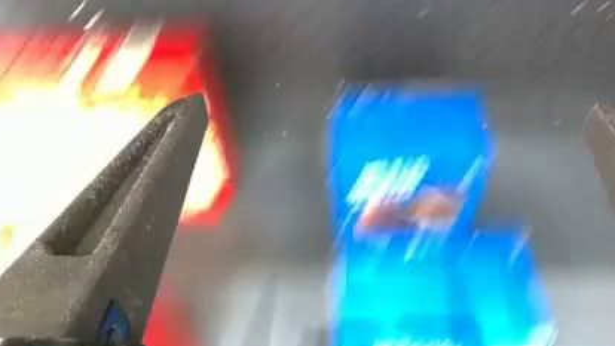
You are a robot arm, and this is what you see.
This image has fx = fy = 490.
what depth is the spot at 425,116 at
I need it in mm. 365 millimetres.
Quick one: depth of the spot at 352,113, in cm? The camera is 37.4 centimetres from the spot at 352,113.
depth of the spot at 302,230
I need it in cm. Close to 41.5 centimetres.
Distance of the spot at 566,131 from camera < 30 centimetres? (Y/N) N
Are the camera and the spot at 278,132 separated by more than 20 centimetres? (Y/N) Y
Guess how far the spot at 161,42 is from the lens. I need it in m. It's 0.416 metres away.
